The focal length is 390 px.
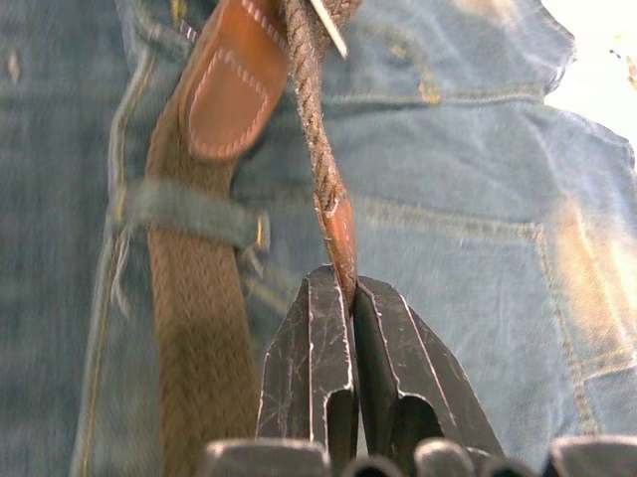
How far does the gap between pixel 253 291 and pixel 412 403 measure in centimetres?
8.3

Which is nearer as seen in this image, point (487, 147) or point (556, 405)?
point (556, 405)

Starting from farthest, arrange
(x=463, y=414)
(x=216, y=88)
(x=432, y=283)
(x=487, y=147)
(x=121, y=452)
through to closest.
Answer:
(x=487, y=147) → (x=432, y=283) → (x=216, y=88) → (x=121, y=452) → (x=463, y=414)

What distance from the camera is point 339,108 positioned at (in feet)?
0.614

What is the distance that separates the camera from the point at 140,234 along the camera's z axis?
123 mm

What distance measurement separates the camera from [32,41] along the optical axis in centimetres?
13.1

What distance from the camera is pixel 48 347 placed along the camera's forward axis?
108 mm

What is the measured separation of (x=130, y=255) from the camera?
12.2 cm

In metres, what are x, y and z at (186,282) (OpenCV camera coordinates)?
(-0.041, 0.013, 0.120)

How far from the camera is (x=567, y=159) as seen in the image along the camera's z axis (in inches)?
11.84

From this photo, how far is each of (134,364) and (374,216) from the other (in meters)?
0.114

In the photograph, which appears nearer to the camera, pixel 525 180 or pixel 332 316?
pixel 332 316

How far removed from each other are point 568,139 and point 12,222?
1.199 ft

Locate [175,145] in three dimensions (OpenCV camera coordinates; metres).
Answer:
(-0.048, -0.032, 0.130)

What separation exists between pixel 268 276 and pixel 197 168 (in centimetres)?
4.5

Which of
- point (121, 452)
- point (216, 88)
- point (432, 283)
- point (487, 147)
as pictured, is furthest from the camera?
point (487, 147)

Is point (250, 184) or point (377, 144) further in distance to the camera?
point (377, 144)

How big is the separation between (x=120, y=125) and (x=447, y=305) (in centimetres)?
15.9

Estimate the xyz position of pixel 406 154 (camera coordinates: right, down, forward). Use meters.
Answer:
(0.046, -0.045, 0.204)

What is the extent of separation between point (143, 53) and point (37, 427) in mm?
127

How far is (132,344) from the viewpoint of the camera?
116 mm

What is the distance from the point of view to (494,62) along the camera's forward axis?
0.291 metres

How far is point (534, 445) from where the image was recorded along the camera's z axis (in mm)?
187
